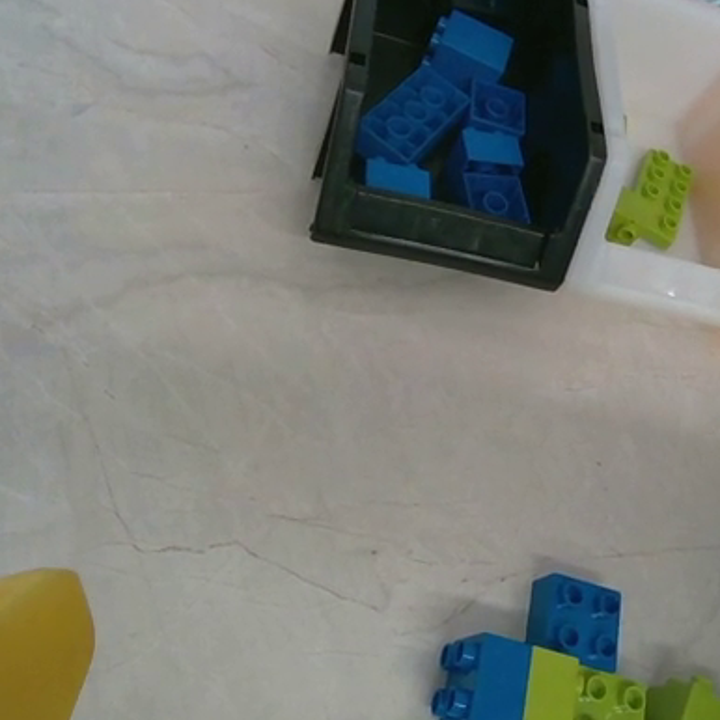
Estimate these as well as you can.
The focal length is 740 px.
If the robot shifts sideways to the camera's left, does it go toward or away from the blue lego at (573, 618)?
Answer: away from
Which direction in the picture, left or right, would the blue lego at (573, 618) travel if it were pushed directly toward the gripper?
Answer: left
With the gripper at the image centre, which of its sides is less likely to bump the lime green lego at (584, 715), left or right?
Answer: left
